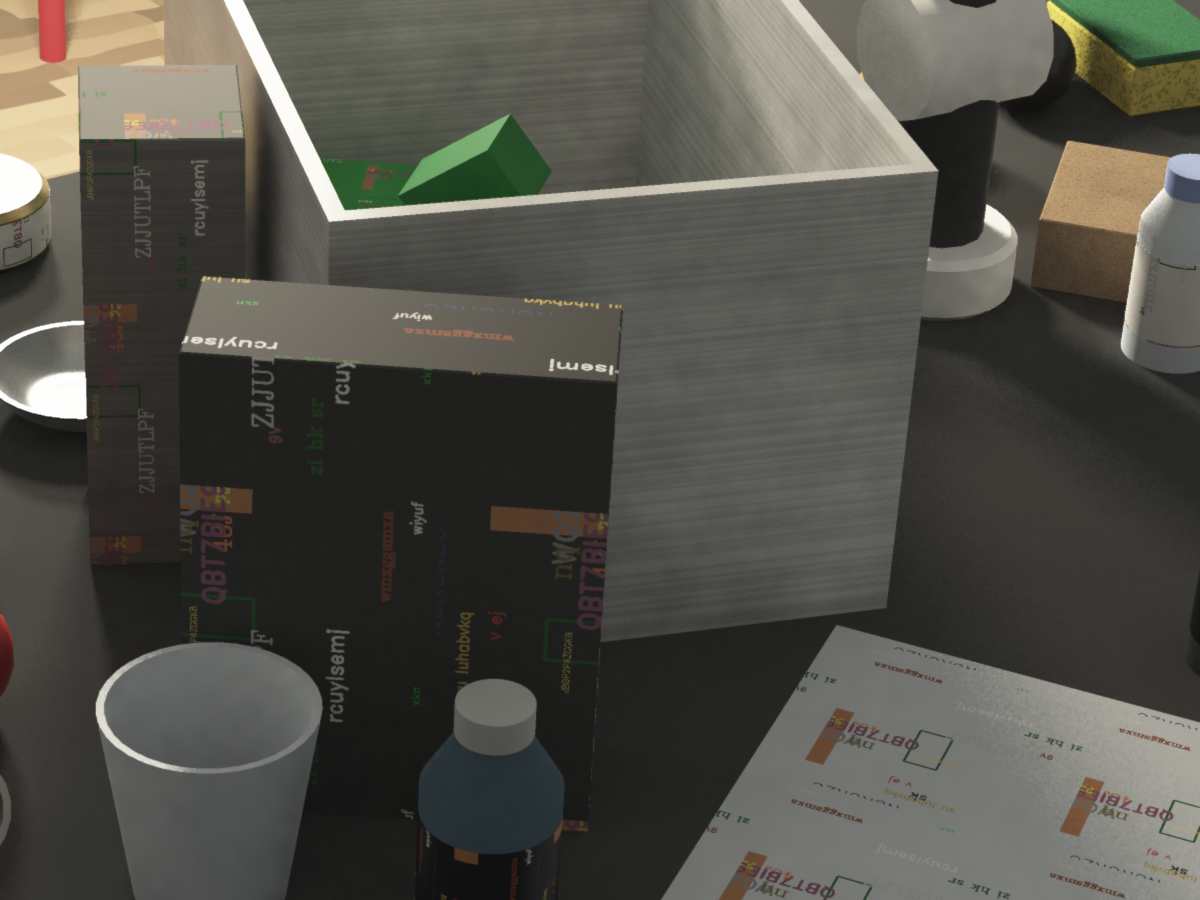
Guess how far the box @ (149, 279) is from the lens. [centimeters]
Approximately 145 cm.
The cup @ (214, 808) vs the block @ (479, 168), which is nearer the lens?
The cup is closer.
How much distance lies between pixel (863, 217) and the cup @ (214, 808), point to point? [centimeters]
About 38 cm apart.
